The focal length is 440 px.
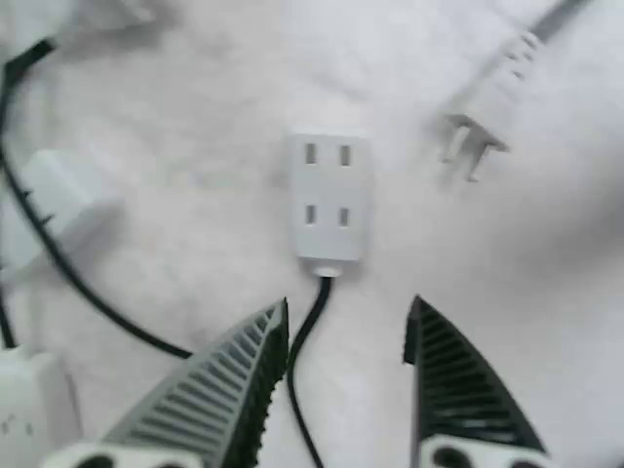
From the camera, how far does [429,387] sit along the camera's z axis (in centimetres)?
10.1

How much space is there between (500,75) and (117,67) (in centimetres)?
13.0

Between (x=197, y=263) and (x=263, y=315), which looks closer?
(x=263, y=315)

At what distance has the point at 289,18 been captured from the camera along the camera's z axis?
0.473 feet

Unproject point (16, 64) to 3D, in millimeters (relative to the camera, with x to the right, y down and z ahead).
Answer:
(-102, -58, 158)

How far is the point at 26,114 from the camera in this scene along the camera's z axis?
16.3cm

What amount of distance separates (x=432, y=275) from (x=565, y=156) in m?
0.062

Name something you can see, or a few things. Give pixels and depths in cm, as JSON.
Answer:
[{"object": "empty white outlet socket", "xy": [327, 200], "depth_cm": 16.1}, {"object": "loose white two-prong plug", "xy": [483, 117], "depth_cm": 15.0}]

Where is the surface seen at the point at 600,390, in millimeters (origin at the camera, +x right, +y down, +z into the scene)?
(119, 65, 178)

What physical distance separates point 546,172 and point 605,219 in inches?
1.14

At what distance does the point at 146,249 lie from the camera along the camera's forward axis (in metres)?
0.174

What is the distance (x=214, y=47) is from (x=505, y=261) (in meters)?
0.130

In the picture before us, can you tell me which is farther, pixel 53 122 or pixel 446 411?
pixel 53 122

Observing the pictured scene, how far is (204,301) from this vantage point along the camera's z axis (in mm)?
178

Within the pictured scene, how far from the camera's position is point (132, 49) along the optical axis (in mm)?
153

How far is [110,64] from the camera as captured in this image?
156 millimetres

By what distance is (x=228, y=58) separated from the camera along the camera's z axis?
0.495 ft
